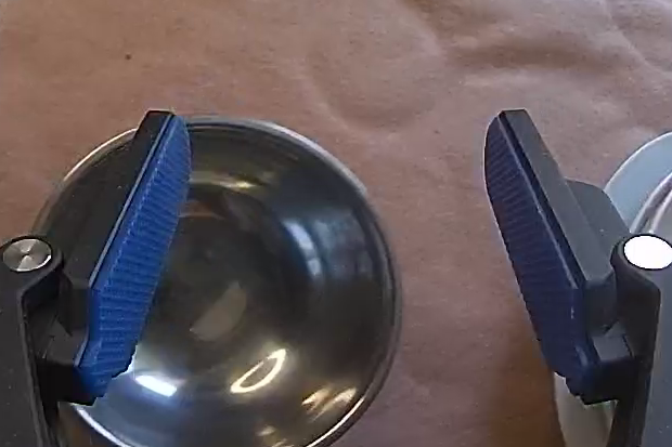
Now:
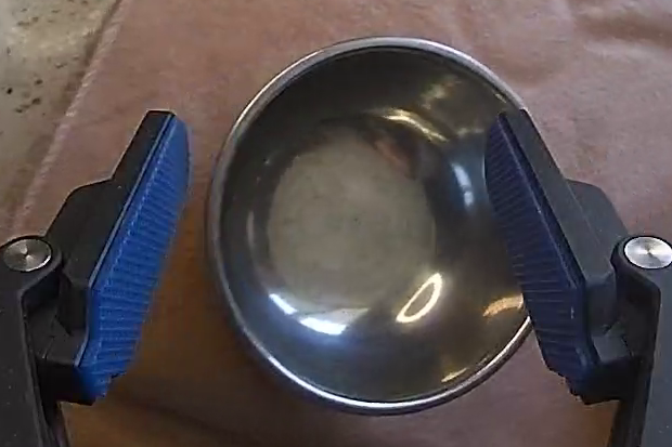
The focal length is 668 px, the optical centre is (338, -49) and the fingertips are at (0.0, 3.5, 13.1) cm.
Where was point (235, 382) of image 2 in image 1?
out of view
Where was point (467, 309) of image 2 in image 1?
[306, 380]
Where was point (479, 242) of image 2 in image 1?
[326, 313]
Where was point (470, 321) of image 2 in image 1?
[307, 395]
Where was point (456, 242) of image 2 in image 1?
[299, 315]
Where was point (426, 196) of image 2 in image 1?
[271, 264]
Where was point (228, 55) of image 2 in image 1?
[68, 131]
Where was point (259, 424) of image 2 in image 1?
out of view
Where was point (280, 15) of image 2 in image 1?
[118, 86]
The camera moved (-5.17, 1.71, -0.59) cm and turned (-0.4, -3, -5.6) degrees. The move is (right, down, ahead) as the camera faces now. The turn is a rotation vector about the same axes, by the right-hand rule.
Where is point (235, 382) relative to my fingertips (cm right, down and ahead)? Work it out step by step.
Match in image 1: out of view, so can't triangulate
Estimated depth ≈ 18.7 cm
Right of the camera ≈ -3.4 cm
Down from the camera ≈ 14.4 cm
Offset = (right, down, depth) − fingertips = (-3.4, 14.4, 18.7) − (0.0, 3.5, 13.1) = (-3.4, 10.9, 5.6) cm
Would closing now pinch that exact spot? no
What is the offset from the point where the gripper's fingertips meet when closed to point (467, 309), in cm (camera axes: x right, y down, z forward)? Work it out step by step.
Match in image 1: (306, 380)
Lens distortion: too large to triangulate
Estimated depth ≈ 19.0 cm
Right of the camera ≈ 4.2 cm
Down from the camera ≈ 11.5 cm
Offset = (right, down, depth) − fingertips = (4.2, 11.5, 19.0) − (0.0, 3.5, 13.1) = (4.2, 8.0, 5.9) cm
Would closing now pinch that exact spot? no
